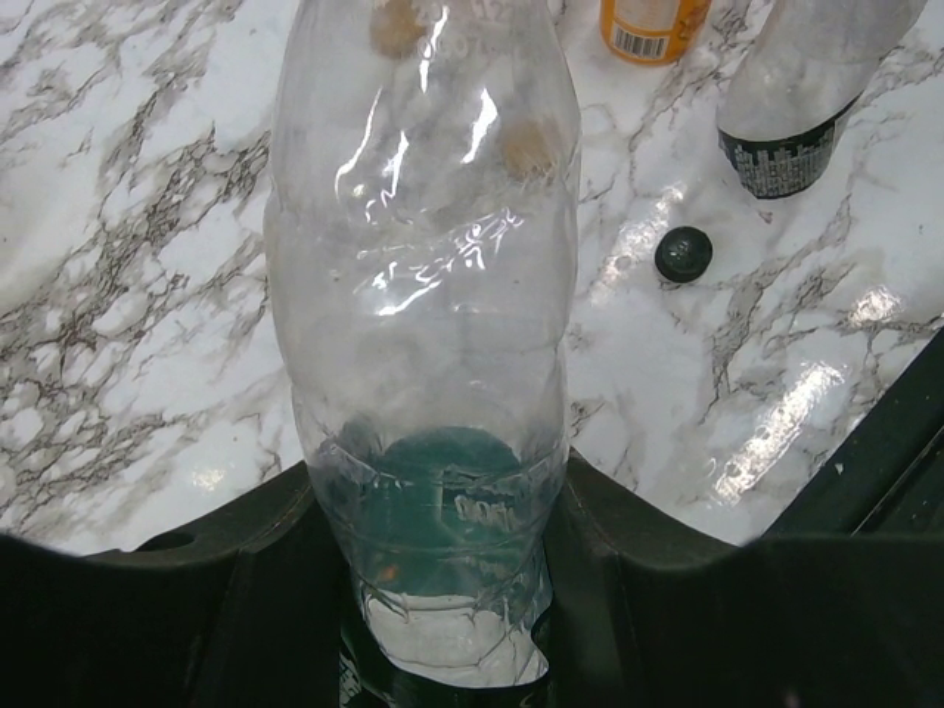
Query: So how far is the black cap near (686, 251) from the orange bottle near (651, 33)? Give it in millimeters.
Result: 129 millimeters
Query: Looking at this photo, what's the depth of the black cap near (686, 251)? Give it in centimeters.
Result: 31.8 centimeters
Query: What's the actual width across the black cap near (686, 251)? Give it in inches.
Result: 1.2 inches
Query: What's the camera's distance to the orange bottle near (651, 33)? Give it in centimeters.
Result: 32.8 centimeters
